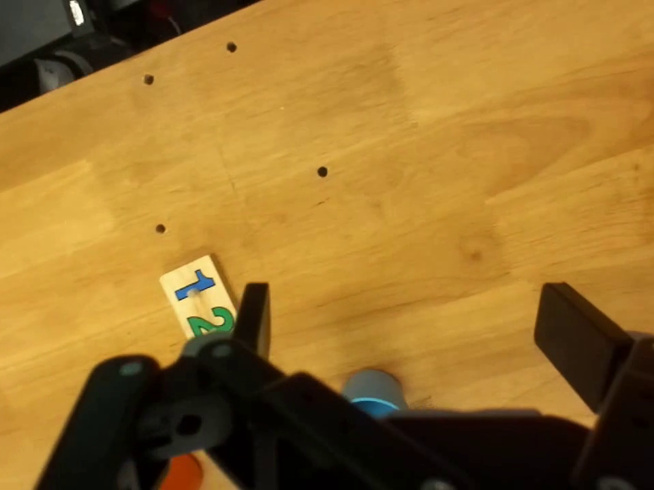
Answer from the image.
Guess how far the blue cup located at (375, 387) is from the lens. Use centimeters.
39.7
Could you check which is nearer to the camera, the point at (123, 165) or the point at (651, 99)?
point at (651, 99)
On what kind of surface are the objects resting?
The objects are resting on a light brown wooden surface.
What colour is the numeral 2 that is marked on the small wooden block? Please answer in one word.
Green
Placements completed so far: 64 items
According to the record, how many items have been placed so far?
According to the record, 64 items have been placed so far.
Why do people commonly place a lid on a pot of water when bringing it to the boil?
A lid traps heat and steam, so the water boils more quickly.
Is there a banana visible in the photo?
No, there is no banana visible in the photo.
